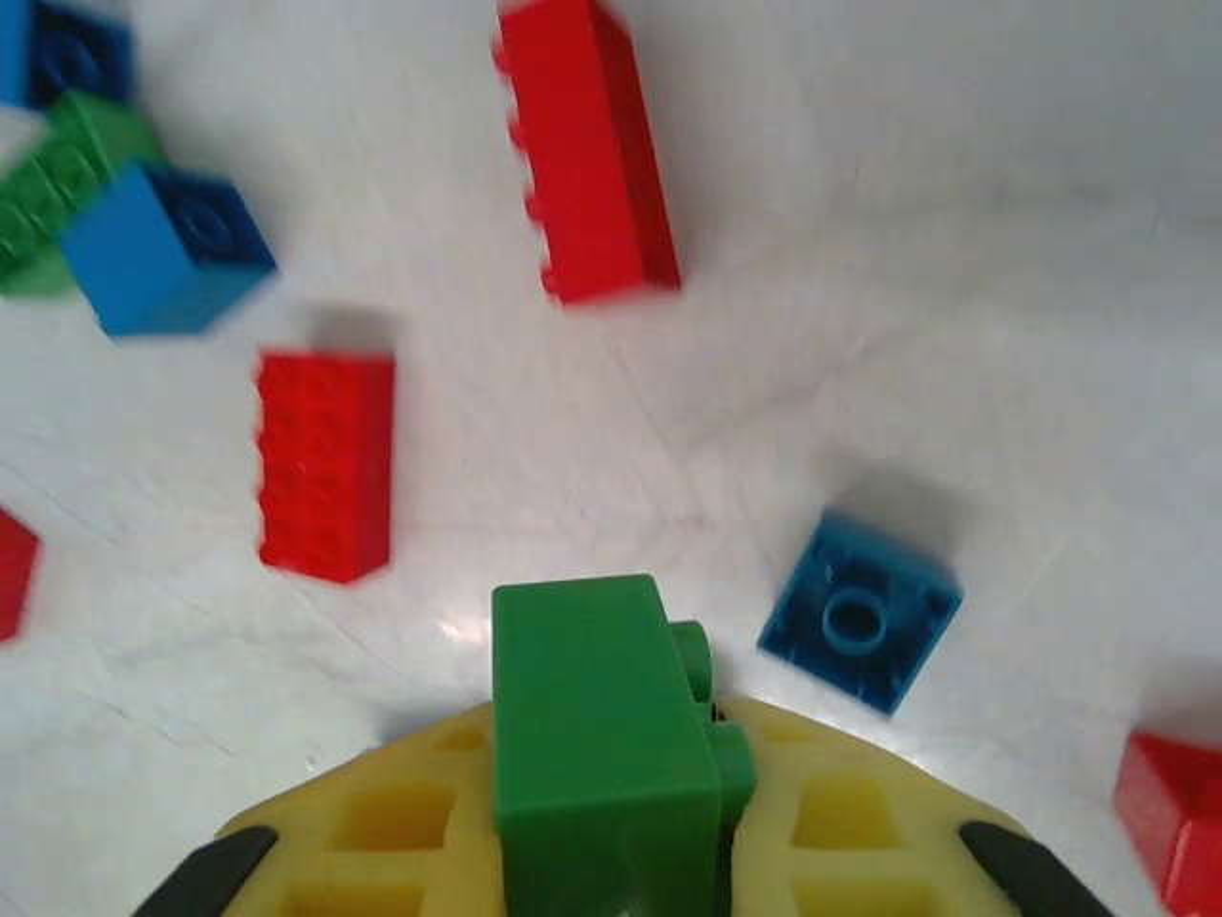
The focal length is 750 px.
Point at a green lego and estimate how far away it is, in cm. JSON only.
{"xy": [621, 782], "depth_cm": 6.2}
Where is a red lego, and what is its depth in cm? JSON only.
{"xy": [566, 58], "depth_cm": 15.0}
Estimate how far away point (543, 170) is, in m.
0.15
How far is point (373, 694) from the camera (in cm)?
23.6
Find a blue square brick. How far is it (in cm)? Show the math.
Position in the image: (863, 612)
Edge pixels: (793, 576), (932, 649)
Size in the image = sqrt((932 - 793)**2 + (649 - 576)**2) = 157 px
Physical size ~ 3.1 cm
Distance = focal length * physical size / size in the image = 750 * 3.1 / 157 = 14.8 cm
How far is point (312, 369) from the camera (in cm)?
19.7
